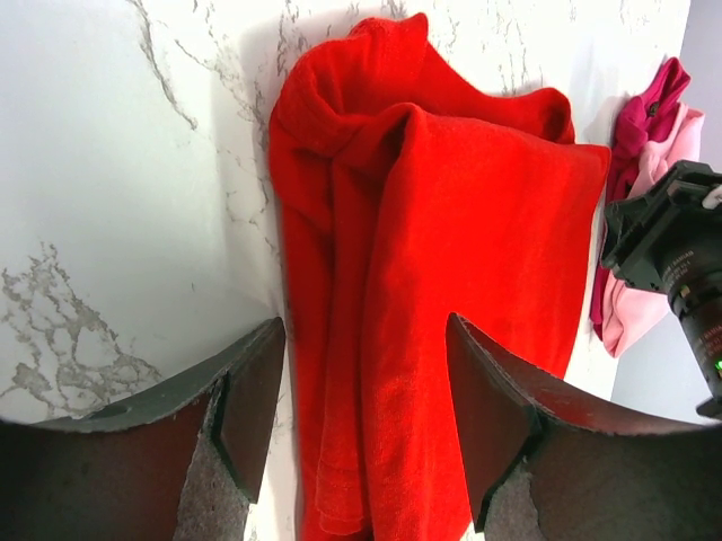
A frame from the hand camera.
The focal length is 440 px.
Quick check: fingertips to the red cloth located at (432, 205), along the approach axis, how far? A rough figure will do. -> Along the gripper's pointing direction, the red cloth located at (432, 205) lies ahead of the fingertips by 2 cm.
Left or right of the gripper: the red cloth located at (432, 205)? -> With the gripper as reference, the red cloth located at (432, 205) sits to the right.
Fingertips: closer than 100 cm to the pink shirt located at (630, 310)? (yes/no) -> yes
